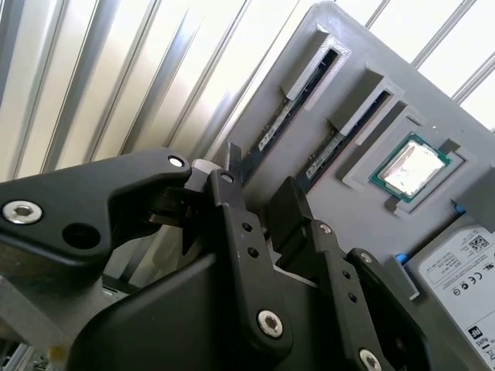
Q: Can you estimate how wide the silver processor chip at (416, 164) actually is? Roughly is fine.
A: 3 centimeters.
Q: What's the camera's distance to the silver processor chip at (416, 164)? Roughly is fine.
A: 19 centimeters.
